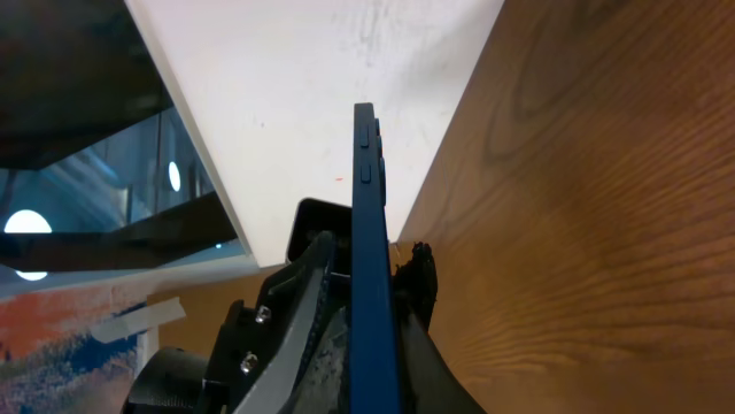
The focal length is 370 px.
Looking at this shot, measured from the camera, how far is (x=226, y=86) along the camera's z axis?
1.361ft

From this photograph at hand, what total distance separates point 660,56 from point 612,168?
8.5 cm

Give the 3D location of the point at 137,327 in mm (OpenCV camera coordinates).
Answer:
(-497, 267, 810)

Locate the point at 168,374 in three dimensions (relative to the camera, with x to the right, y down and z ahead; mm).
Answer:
(-113, 97, 212)

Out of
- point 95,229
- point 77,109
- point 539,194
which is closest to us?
point 539,194

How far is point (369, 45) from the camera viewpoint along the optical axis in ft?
1.30

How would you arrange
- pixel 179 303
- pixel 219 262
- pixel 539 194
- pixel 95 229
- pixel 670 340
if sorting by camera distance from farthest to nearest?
pixel 219 262 → pixel 179 303 → pixel 95 229 → pixel 539 194 → pixel 670 340

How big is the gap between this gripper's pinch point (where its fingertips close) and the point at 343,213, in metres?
0.13

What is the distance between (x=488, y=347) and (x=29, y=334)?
0.91 m

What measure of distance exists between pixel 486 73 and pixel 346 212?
31.3 cm

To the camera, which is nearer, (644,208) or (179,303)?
(644,208)

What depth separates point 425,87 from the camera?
47.2 centimetres

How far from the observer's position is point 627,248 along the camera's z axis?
0.960 ft

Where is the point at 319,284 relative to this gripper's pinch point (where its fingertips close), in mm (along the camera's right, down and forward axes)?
(-12, -13, 8)

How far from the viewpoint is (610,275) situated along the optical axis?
313mm

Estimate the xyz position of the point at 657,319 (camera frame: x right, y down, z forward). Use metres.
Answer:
(0.221, 0.086, 0.278)

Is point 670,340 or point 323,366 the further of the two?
point 670,340

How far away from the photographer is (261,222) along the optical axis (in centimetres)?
71.8

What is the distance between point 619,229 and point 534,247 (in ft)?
0.38

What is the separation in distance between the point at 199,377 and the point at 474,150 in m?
0.41

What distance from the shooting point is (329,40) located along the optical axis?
38.4 centimetres

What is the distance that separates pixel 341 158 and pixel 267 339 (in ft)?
1.44

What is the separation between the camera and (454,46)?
422 mm

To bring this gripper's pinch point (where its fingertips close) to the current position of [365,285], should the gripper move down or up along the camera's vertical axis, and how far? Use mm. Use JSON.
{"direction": "up", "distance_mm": 18}

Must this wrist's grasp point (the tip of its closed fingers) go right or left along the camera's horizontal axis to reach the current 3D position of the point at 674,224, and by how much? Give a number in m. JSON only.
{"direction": "right", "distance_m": 0.213}

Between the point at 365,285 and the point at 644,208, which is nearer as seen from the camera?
the point at 365,285

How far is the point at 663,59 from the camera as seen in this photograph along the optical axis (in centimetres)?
24.2
